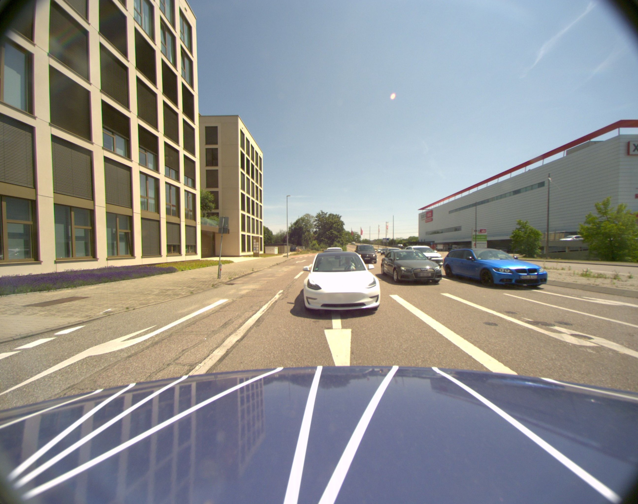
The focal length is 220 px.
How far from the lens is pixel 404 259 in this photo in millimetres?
12076

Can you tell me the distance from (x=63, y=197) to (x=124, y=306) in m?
10.2

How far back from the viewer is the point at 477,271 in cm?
876

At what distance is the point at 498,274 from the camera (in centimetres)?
804

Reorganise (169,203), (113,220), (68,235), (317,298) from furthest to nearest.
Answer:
1. (169,203)
2. (113,220)
3. (68,235)
4. (317,298)

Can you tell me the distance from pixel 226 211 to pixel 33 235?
26.6 m

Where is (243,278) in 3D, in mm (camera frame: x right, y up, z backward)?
(-4819, -1528, -14027)

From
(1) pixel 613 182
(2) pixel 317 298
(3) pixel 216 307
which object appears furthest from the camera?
(1) pixel 613 182

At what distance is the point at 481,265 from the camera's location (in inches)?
345

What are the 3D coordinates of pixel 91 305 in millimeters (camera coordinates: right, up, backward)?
(-7251, -1602, -7093)

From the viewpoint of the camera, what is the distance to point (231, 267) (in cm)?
2026

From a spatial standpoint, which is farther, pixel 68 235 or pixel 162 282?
pixel 68 235

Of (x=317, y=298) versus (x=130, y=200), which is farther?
(x=130, y=200)

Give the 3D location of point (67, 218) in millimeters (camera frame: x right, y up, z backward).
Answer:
(-15508, 2190, -13742)

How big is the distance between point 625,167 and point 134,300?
9011 cm

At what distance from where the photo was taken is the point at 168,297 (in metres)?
8.58

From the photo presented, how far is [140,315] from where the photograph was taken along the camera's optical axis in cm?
629

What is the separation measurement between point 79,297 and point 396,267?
12.1m

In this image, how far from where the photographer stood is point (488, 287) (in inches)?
324

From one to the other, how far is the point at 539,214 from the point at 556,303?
298ft

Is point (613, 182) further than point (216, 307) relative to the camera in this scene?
Yes

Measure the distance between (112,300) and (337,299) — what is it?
8.11m

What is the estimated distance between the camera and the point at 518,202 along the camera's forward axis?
78713 mm
